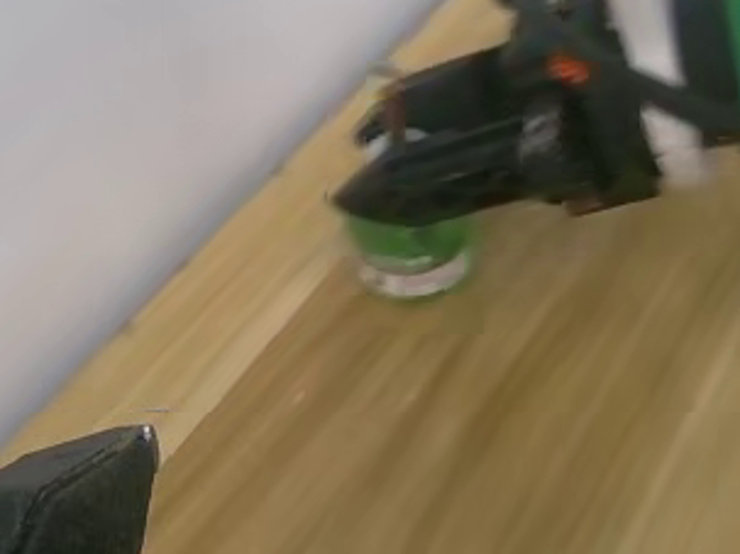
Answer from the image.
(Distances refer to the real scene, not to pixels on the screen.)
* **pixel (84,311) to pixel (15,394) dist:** 38 millimetres
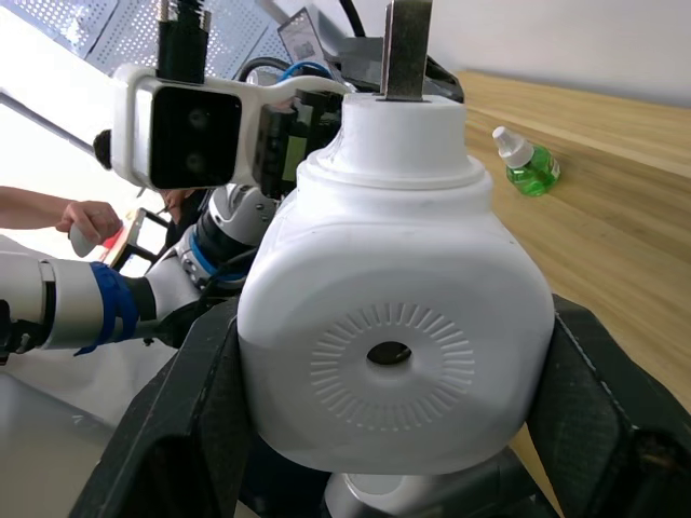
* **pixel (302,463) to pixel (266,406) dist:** 17 millimetres
